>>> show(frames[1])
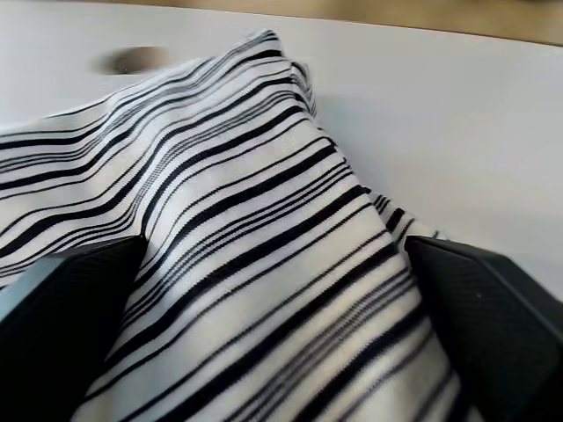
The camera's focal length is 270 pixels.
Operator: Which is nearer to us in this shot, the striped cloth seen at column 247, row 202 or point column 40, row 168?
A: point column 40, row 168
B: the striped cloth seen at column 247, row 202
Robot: B
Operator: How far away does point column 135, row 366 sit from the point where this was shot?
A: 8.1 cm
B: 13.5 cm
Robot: A
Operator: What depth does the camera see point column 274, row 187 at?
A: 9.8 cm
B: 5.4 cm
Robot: A
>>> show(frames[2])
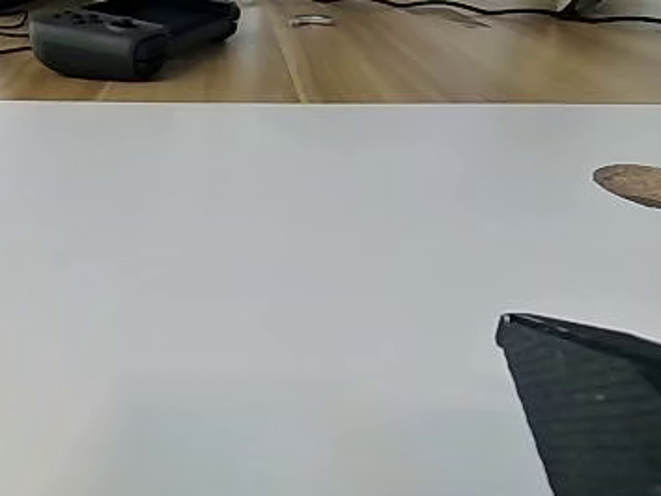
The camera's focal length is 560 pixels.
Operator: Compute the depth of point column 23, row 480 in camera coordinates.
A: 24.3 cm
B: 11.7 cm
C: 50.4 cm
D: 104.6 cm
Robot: B
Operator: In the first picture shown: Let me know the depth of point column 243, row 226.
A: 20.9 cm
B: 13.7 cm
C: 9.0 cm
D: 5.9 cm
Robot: C
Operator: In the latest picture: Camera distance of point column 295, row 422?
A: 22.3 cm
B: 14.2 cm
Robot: B
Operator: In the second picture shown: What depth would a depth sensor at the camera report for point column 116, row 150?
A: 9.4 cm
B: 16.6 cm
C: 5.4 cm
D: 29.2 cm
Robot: D
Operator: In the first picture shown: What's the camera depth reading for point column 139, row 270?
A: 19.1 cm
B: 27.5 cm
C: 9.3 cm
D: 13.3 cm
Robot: C
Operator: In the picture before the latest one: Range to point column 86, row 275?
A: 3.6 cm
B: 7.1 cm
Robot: B
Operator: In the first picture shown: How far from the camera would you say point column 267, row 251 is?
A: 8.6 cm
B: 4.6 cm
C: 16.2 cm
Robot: A
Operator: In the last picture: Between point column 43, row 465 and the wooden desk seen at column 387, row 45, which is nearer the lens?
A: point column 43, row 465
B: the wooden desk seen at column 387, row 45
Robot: A
